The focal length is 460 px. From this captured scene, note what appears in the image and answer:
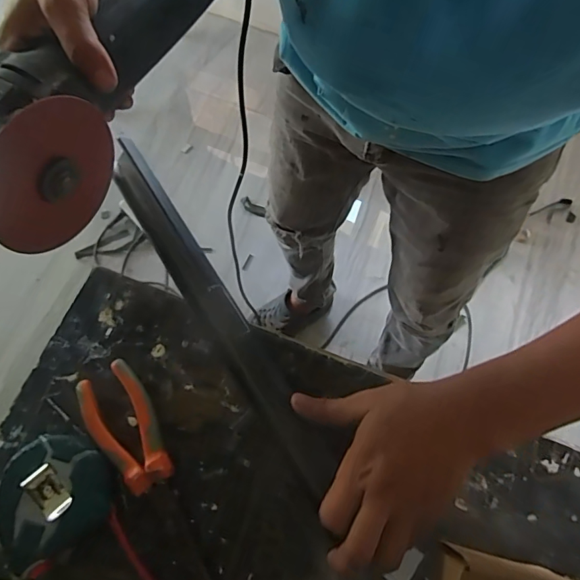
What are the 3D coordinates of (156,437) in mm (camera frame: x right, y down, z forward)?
(-110, 120, 377)

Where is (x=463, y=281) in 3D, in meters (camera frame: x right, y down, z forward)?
(0.241, -0.012, 0.651)

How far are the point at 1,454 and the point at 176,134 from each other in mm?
1253

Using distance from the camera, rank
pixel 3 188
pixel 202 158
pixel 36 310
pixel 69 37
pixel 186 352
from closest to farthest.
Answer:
1. pixel 3 188
2. pixel 69 37
3. pixel 186 352
4. pixel 36 310
5. pixel 202 158

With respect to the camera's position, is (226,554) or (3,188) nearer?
(3,188)

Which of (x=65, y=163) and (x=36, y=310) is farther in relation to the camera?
(x=36, y=310)

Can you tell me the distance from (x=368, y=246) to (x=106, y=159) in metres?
1.079

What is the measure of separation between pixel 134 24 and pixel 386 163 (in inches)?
11.78

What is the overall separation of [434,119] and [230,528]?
34.9cm

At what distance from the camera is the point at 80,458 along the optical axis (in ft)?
1.157

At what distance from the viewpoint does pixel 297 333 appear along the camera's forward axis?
1.197m

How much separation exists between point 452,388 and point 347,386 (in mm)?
107

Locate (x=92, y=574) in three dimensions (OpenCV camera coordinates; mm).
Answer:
(-153, 219, 358)

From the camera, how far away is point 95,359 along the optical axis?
413mm

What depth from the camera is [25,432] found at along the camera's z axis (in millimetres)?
391

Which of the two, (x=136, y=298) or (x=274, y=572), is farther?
(x=136, y=298)

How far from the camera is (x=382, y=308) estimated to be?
1.274 meters

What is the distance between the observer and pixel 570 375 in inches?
11.56

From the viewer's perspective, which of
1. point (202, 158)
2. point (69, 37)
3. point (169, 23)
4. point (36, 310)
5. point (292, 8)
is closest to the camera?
point (69, 37)

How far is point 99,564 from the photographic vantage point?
0.361 metres

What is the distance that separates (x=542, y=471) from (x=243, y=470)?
247 mm

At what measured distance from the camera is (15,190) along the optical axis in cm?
26.1

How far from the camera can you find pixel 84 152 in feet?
0.970
